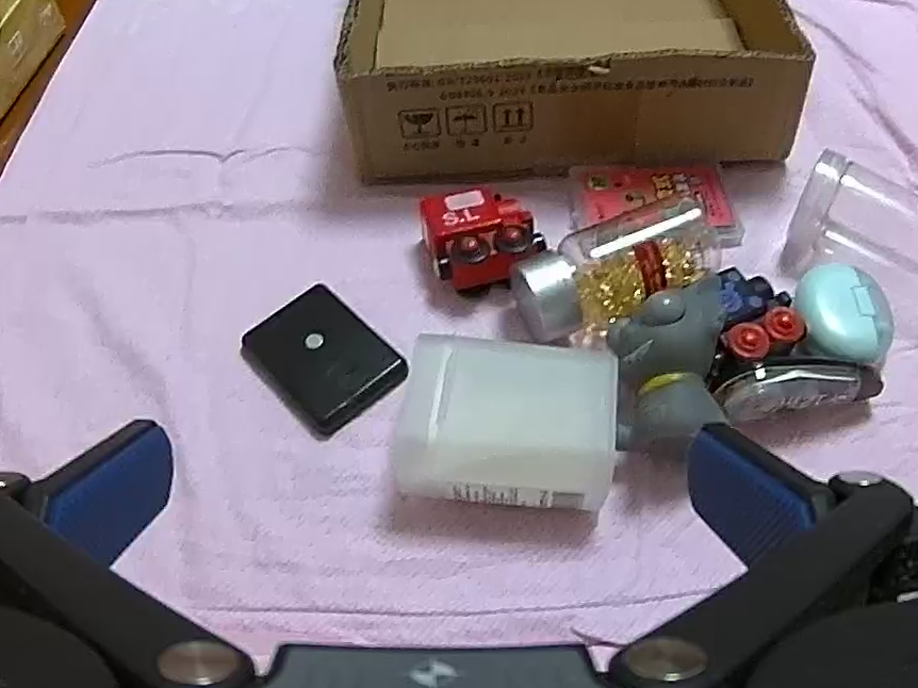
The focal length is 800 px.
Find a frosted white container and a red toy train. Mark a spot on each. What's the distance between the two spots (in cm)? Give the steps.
Frosted white container: pixel (496, 421), depth ~ 29.3 cm
Red toy train: pixel (479, 233), depth ~ 37.5 cm
Offset across the image ~ 7.1 cm
Depth offset = 37.5 - 29.3 = 8.2 cm
Straight-line distance = sqrt(offset across the image**2 + depth offset**2) = sqrt(7.1**2 + 8.2**2) = 10.8 cm
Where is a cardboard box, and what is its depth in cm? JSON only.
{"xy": [538, 27], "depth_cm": 51.2}
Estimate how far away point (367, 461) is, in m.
0.327
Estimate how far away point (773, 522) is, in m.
0.102
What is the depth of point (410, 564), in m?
0.295
